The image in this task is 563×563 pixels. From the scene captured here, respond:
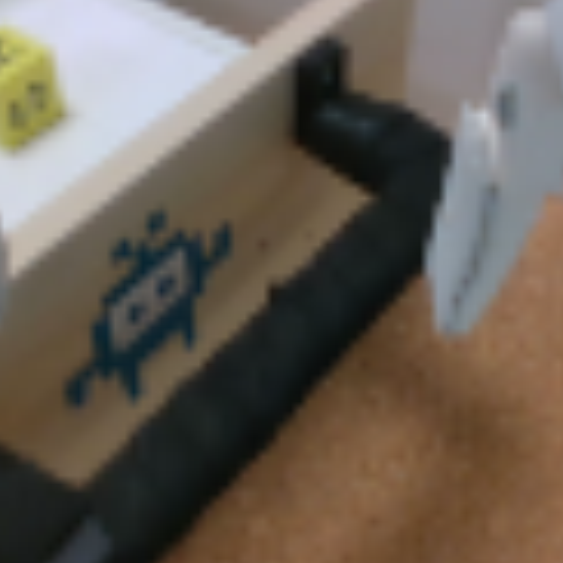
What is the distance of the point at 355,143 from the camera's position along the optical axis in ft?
1.177

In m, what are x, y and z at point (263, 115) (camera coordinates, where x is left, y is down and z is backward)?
(0.007, -0.062, -0.358)

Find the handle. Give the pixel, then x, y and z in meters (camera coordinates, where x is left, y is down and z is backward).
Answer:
(198,392), at (0.024, 0.032, -0.281)

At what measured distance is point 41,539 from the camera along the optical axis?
0.843 ft

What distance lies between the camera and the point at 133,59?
1.679 ft

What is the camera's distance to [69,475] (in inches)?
14.28

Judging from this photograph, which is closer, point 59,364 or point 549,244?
point 59,364

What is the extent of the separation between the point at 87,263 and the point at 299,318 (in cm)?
7.2

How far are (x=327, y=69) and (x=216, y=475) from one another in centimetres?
16.3

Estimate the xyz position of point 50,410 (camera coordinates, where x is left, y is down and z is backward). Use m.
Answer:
(0.080, 0.045, -0.336)

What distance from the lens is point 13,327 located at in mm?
297

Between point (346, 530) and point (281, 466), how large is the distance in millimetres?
43

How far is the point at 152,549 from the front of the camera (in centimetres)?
26.1

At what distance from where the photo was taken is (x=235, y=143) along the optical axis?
1.153 feet

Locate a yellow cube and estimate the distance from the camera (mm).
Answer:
(13, 87), 452 mm

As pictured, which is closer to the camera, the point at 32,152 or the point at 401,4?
the point at 401,4

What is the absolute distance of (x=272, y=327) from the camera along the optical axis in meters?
0.297

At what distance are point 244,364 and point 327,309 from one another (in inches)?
1.33
